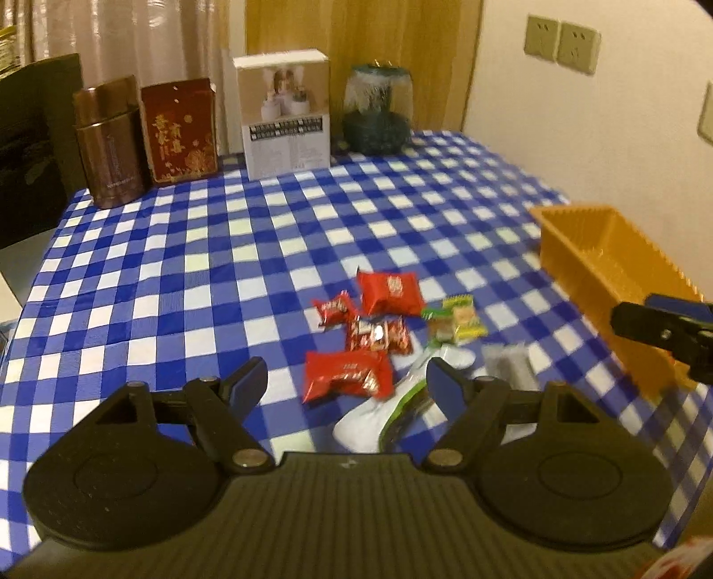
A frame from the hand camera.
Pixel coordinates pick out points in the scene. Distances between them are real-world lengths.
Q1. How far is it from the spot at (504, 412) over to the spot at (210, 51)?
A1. Close to 142.7 cm.

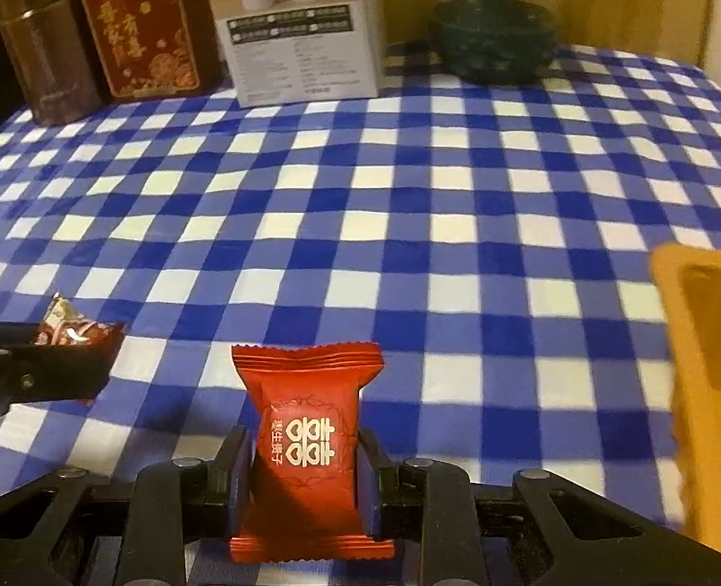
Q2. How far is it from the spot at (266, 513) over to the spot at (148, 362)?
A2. Close to 16.6 cm.

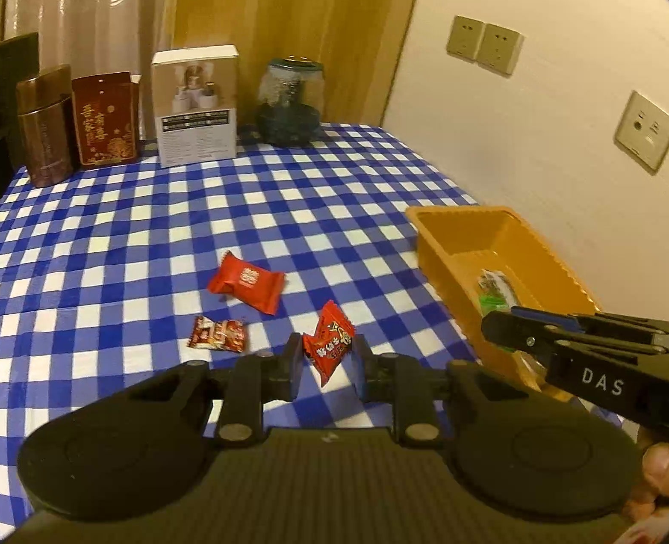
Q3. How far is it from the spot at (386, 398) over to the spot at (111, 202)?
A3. Close to 44.9 cm.

